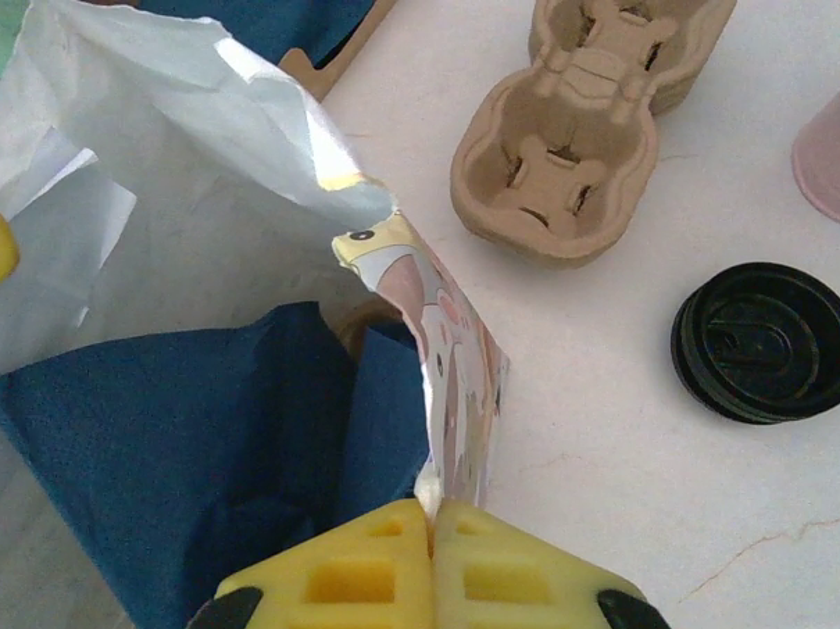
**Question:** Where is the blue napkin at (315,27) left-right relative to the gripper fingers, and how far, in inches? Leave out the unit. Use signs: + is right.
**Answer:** -3.2

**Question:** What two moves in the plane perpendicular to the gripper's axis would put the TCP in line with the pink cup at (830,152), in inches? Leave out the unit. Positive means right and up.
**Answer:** (9.3, 1.0)

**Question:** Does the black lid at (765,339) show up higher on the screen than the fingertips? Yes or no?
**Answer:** yes

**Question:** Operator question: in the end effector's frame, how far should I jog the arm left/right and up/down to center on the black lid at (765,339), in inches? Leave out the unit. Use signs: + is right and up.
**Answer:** (7.6, -2.8)

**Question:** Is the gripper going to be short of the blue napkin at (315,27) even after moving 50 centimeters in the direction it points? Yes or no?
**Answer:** no

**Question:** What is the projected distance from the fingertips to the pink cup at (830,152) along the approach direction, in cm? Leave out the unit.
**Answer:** 26.6

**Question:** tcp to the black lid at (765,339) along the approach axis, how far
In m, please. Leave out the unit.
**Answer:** 0.209

